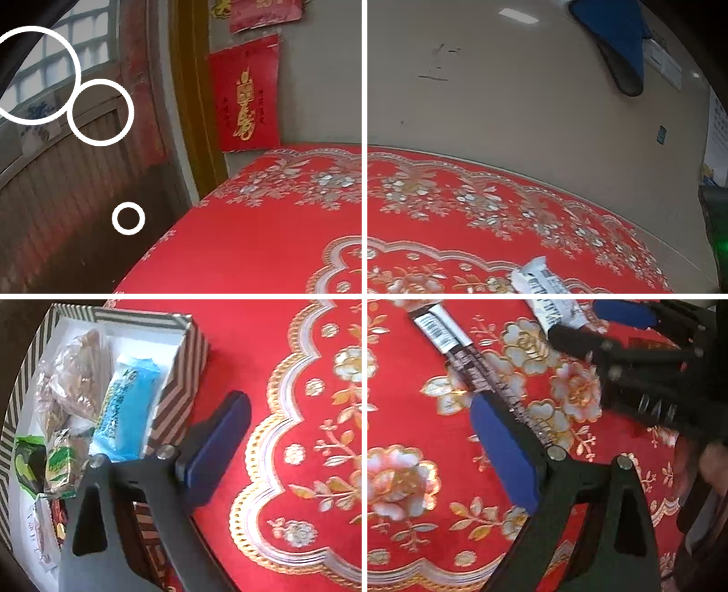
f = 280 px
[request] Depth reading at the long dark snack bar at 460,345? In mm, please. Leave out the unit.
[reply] 183
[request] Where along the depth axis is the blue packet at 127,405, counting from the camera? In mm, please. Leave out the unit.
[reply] 126
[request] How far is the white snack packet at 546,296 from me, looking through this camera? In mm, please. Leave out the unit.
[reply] 206
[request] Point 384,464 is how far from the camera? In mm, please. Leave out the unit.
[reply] 141
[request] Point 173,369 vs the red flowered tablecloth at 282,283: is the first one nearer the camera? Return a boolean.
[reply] True
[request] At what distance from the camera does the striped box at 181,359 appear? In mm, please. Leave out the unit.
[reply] 142
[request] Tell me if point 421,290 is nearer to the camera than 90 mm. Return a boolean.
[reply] False
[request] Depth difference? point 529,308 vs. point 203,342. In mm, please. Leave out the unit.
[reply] 51
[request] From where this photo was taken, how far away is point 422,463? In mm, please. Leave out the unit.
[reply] 141
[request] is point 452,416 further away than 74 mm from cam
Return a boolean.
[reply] True
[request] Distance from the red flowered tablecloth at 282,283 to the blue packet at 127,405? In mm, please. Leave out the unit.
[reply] 157
